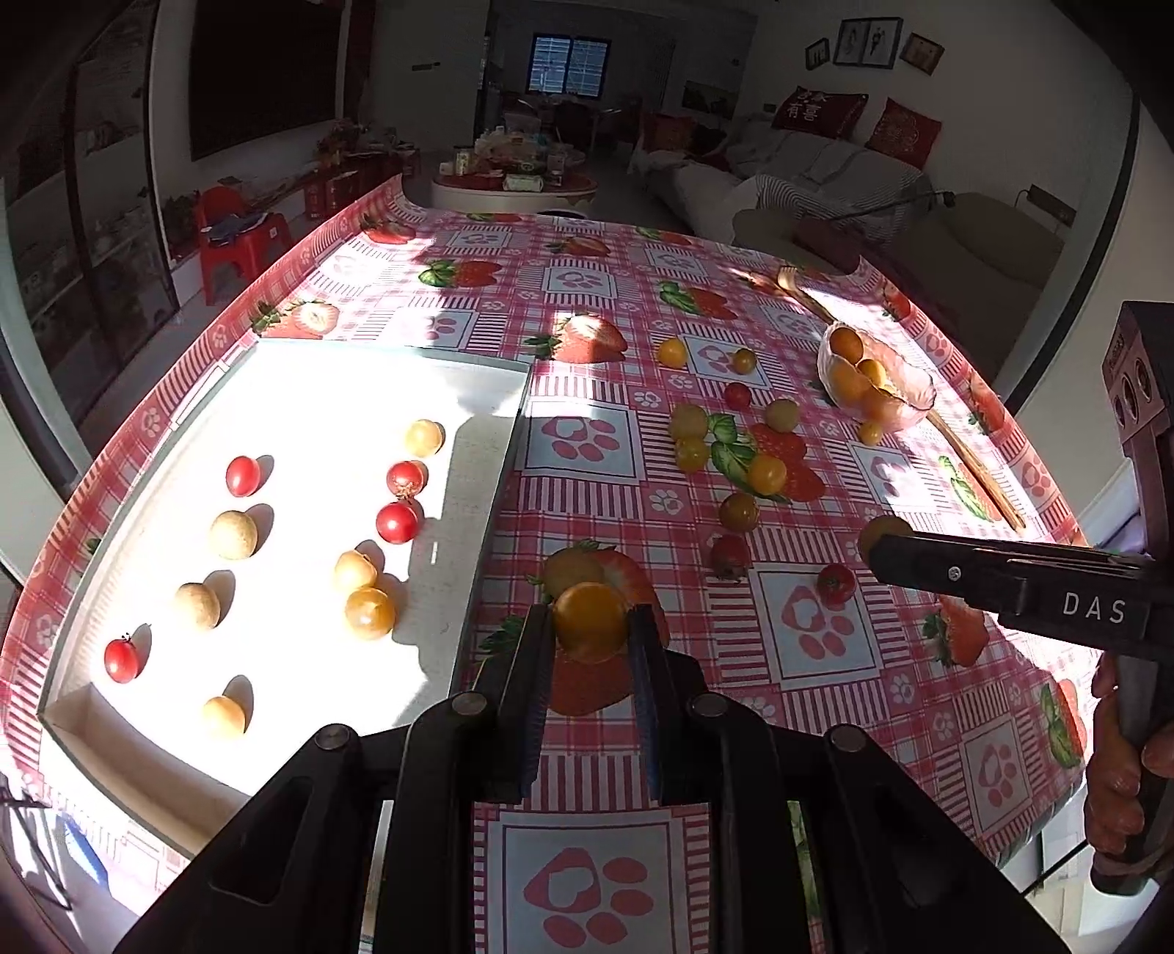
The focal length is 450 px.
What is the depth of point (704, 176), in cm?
185.4
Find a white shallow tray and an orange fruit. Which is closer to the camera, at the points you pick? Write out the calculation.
White shallow tray: at (323, 412), depth ≈ 24.7 cm
Orange fruit: at (588, 614), depth ≈ 11.5 cm
Comparison: 11.5 < 24.7
Closer: orange fruit
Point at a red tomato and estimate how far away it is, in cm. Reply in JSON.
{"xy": [242, 475], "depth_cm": 18.9}
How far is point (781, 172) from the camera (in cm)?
196.1
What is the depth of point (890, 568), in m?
0.15
